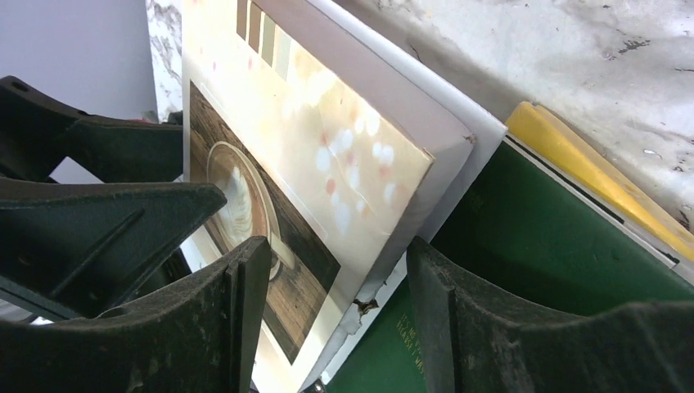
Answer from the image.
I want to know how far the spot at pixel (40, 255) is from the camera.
14.7cm

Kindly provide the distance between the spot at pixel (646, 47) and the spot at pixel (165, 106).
50.2cm

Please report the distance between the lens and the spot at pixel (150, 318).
6.5cm

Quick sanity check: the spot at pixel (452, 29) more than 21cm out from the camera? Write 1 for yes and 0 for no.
0

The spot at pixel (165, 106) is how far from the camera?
47.3cm

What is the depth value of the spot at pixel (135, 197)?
15.3cm

